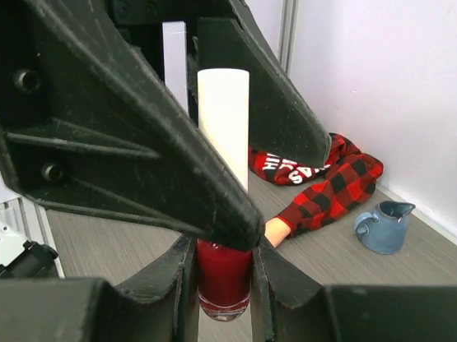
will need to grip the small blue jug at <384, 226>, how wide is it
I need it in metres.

0.100 m

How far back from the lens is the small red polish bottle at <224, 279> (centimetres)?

11.0 cm

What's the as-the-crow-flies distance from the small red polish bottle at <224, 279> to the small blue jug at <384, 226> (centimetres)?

58.0 cm

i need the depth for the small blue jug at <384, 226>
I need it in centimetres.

61.1 cm

